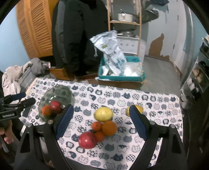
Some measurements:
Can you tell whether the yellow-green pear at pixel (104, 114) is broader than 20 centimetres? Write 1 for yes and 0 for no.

0

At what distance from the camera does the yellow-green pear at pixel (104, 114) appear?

30.5 centimetres.

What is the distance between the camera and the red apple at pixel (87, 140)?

22.5 centimetres.

